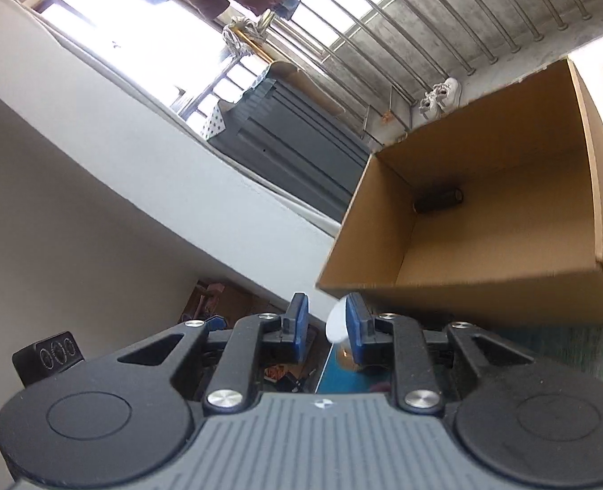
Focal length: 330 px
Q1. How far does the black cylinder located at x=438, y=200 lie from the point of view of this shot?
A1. around 0.470 m

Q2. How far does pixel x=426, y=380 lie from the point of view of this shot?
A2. around 0.064 m

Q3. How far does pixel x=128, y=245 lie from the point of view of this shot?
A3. around 1.448 m

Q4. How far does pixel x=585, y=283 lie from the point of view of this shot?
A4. around 0.154 m

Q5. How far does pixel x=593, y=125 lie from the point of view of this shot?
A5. around 0.184 m

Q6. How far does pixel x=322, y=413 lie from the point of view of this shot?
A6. around 0.058 m

